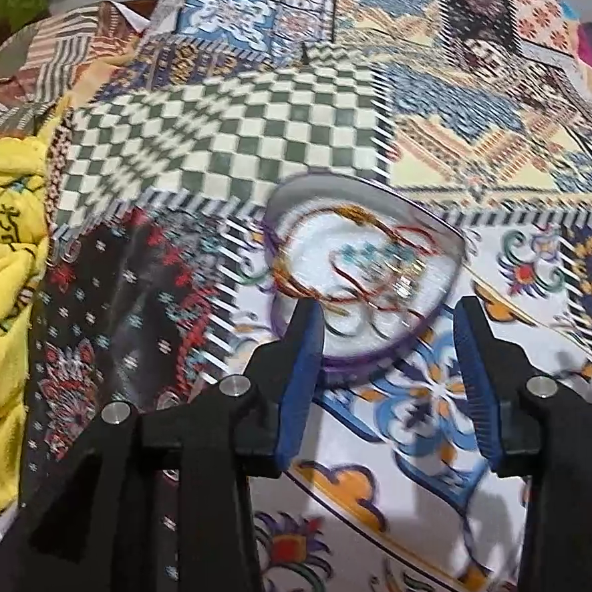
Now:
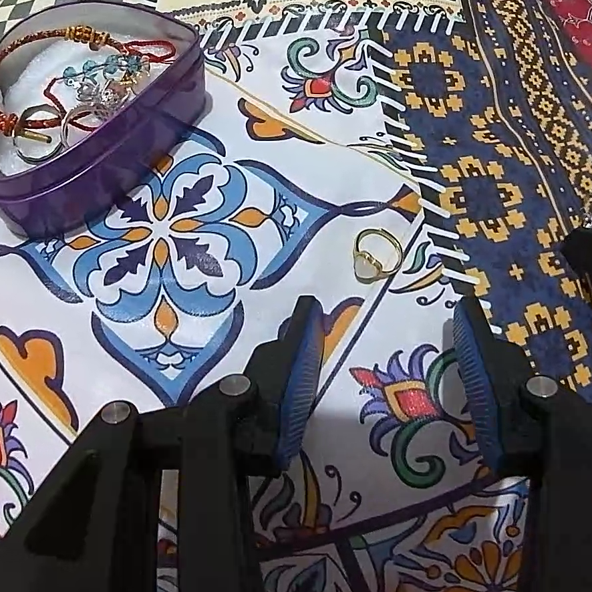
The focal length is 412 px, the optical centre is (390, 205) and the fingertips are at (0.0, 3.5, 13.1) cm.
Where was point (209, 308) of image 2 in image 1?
[476, 445]
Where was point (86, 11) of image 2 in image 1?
[347, 185]
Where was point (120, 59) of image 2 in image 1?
[394, 246]
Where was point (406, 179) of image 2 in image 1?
[587, 353]
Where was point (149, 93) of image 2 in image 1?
[440, 295]
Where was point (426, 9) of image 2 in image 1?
out of view
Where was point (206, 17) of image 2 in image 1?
[436, 198]
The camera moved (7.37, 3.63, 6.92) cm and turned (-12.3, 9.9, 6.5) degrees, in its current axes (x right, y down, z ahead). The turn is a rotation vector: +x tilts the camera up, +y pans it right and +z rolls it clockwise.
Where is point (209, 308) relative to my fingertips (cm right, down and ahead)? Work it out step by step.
In image 1: (476, 445)
Lens distortion: too large to triangulate
Depth ≈ 11.3 cm
Right of the camera ≈ -5.5 cm
Down from the camera ≈ 3.1 cm
Offset = (right, down, depth) − fingertips = (-5.5, 3.1, 11.3) − (0.0, 3.5, 13.1) = (-5.5, -0.4, -1.8) cm
If I closed now, would that point be between the fingertips? no
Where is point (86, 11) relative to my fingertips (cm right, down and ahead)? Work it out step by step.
In image 1: (347, 185)
Lens distortion: too large to triangulate
Depth ≈ 12.7 cm
Right of the camera ≈ -13.2 cm
Down from the camera ≈ -8.5 cm
Offset = (right, down, depth) − fingertips = (-13.2, -8.5, 12.7) − (0.0, 3.5, 13.1) = (-13.2, -12.0, -0.4) cm
If I closed now, would that point be between the fingertips? no
